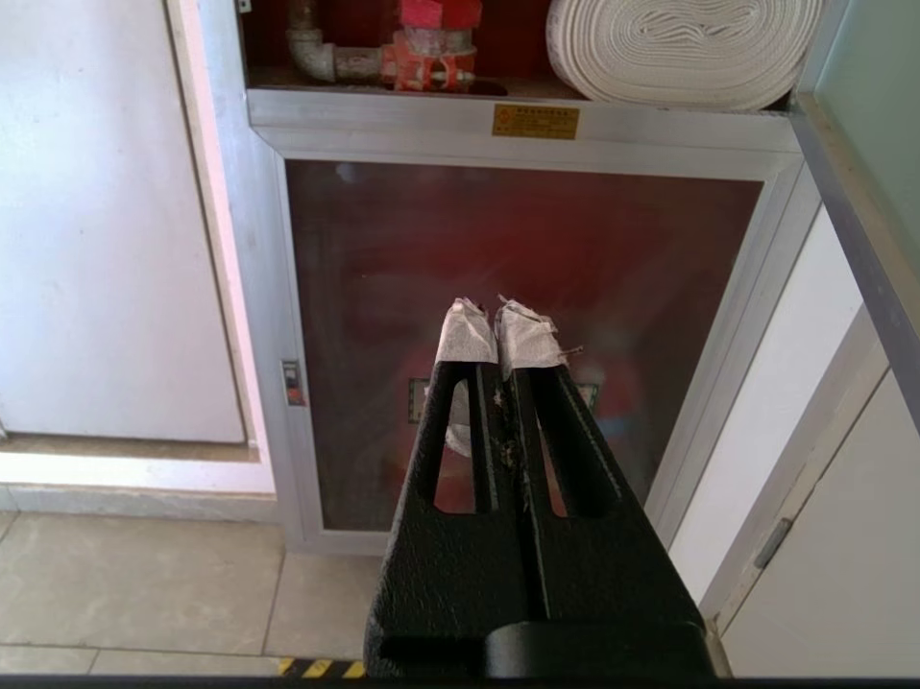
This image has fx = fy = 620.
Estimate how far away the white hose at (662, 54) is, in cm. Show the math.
Actual size ≈ 26.1 cm
Opposite edges: (549, 54), (804, 54)
Size in pixels = 804 - 549 = 255 px
Depth = focal length * actual size / size in pixels = 620 * 26.1 / 255 = 63.5 cm
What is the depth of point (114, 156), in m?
0.94
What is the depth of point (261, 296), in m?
0.81
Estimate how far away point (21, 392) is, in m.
1.24
